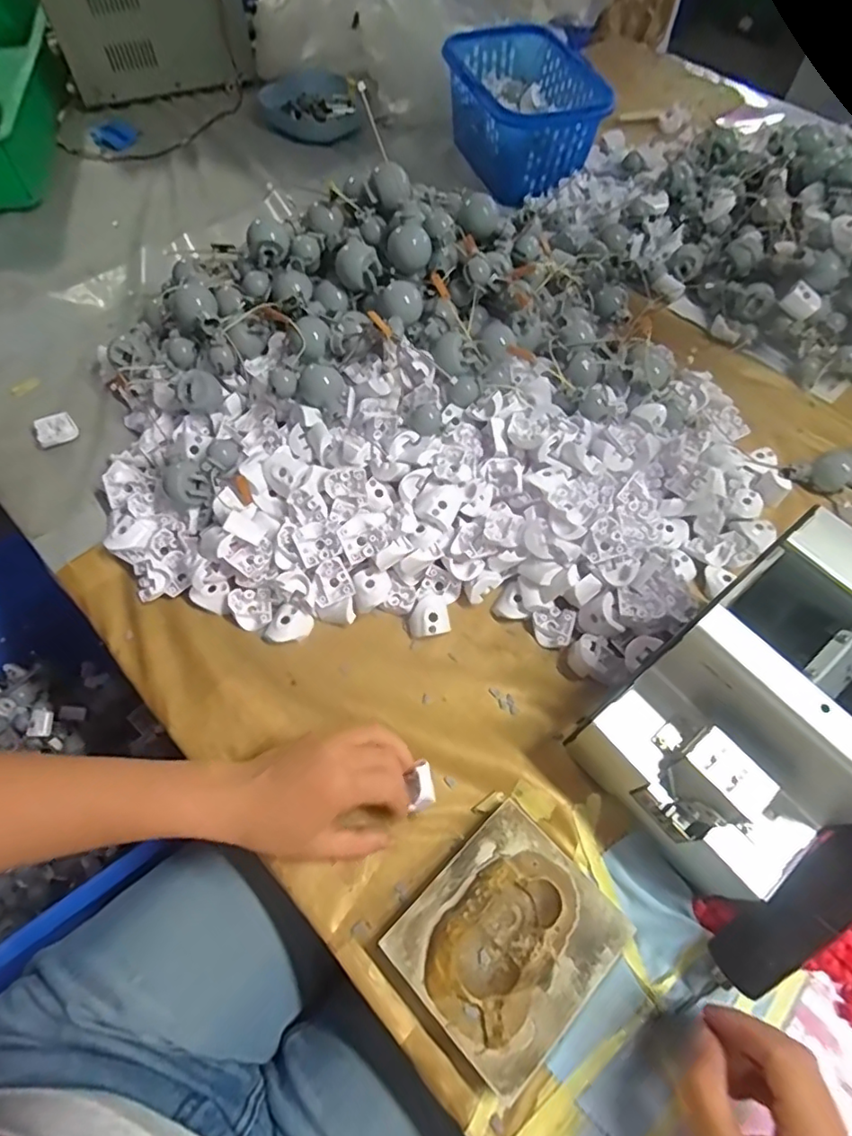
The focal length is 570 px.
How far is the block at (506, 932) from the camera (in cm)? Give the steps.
Opposite edges: (592, 881), (447, 1036)
Real span ~ 12.5 cm
Apparent span = sqrt((592 - 447)**2 + (1036 - 881)**2) = 212 px
Distance = focal length * real span / apparent span = 570 * 12.5 / 212 = 33.6 cm
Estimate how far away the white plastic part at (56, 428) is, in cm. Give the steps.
Opposite edges: (34, 438), (77, 426)
Real span ~ 4.1 cm
Apparent span = sqrt((77 - 34)**2 + (438 - 426)**2) = 45 px
Distance = focal length * real span / apparent span = 570 * 4.1 / 45 = 51.9 cm
